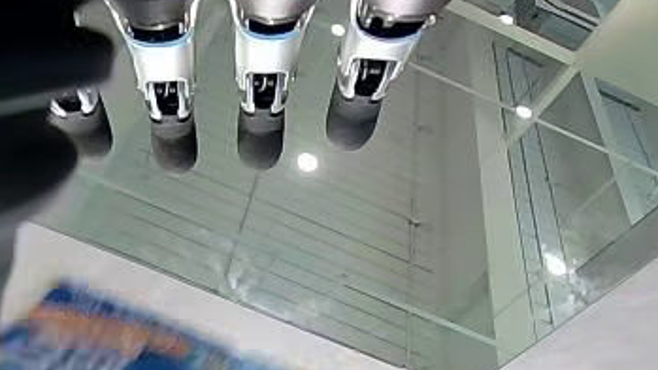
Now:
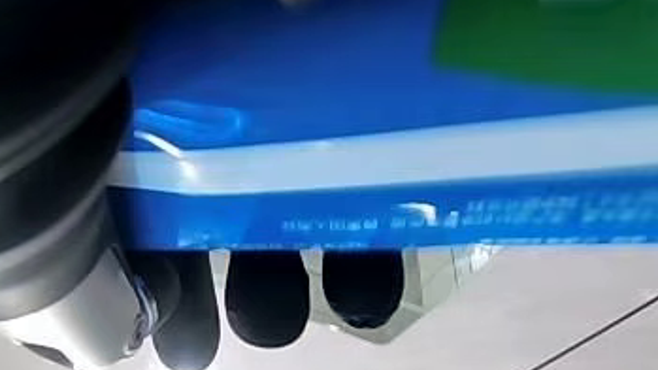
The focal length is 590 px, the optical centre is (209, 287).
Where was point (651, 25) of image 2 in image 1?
moved
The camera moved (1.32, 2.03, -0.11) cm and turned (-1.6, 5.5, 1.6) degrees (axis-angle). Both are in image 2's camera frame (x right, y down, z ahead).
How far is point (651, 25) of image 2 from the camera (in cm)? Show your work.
Same point in image 1: it moved, so can't triangulate
Estimated depth ≈ 6.8 cm
